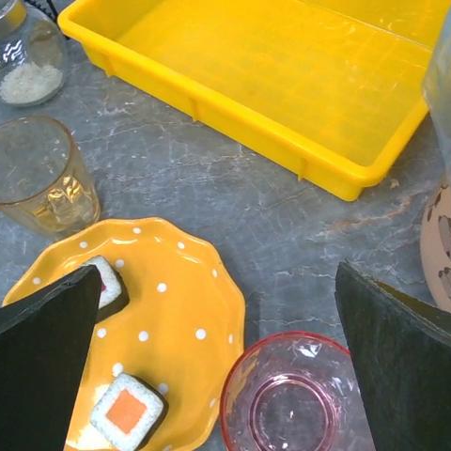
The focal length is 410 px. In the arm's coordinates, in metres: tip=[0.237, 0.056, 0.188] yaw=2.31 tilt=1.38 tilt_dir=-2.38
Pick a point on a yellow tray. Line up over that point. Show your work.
Yellow tray: pixel (295, 72)
Going straight down, the gripper lands at: (241, 355)
Gap right in the image ≈ 0.065 m
Gap up in the image ≈ 0.297 m
Image right, in the arm's axes = (cos(yaw), sin(yaw)) = (cos(2.31), sin(2.31)) = (-0.674, 0.739)
Image up, in the arm's axes = (-sin(yaw), cos(yaw)) = (-0.739, -0.674)
Move = gap right × image right + gap up × image up = 0.065 × (-0.674, 0.739) + 0.297 × (-0.739, -0.674) = (-0.263, -0.152) m
Goal = tip + move = (0.237, 0.056) + (-0.263, -0.152) = (-0.026, -0.096) m
Length of the move = √((-0.263)² + (-0.152)²) = 0.304 m
Lined up before moving (within 0.02 m)? 0.304 ≥ 0.02, so no
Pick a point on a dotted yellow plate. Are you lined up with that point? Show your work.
Dotted yellow plate: pixel (170, 340)
Going straight down, the gripper lands at: (241, 355)
Gap right in the image ≈ -0.054 m
Gap up in the image ≈ 0.014 m
Image right, in the arm's axes = (cos(yaw), sin(yaw)) = (cos(2.31), sin(2.31)) = (-0.674, 0.739)
Image up, in the arm's axes = (-sin(yaw), cos(yaw)) = (-0.739, -0.674)
Move = gap right × image right + gap up × image up = -0.054 × (-0.674, 0.739) + 0.014 × (-0.739, -0.674) = (0.026, -0.049) m
Goal = tip + move = (0.237, 0.056) + (0.026, -0.049) = (0.263, 0.007) m
Length of the move = √(0.026² + (-0.049)²) = 0.055 m
Lined up (within 0.02 m)? 0.055 ≥ 0.02, so no
